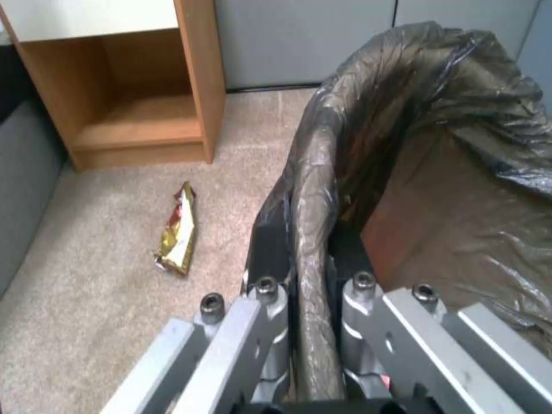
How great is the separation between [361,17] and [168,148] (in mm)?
685

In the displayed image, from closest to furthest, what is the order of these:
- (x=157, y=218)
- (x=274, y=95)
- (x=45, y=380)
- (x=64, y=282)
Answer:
1. (x=45, y=380)
2. (x=64, y=282)
3. (x=157, y=218)
4. (x=274, y=95)

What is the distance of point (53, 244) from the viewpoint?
649mm

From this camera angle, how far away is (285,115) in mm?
949

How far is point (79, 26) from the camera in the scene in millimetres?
592

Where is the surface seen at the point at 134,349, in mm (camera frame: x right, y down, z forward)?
(-252, 189, 505)

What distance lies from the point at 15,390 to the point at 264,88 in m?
0.905

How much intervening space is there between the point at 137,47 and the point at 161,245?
23.67 inches

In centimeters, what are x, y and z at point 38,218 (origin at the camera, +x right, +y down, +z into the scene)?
(-56.1, 1.6, 66.7)

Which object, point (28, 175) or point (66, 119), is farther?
point (66, 119)

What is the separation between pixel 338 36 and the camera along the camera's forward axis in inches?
37.05

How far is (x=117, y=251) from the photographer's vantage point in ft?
2.082

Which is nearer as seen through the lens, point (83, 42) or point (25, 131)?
point (25, 131)

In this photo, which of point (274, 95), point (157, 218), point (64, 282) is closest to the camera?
point (64, 282)

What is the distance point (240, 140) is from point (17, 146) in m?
0.531

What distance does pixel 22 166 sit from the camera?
2.061 feet

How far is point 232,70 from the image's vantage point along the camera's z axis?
1.014 meters

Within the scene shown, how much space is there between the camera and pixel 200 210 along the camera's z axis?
70.2 centimetres

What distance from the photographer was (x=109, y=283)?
1.925ft

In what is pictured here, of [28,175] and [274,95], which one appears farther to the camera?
[274,95]

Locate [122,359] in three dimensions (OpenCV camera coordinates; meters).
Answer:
(-0.269, 0.199, 0.496)

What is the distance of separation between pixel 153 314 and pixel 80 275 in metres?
0.196

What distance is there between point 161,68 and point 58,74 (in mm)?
318
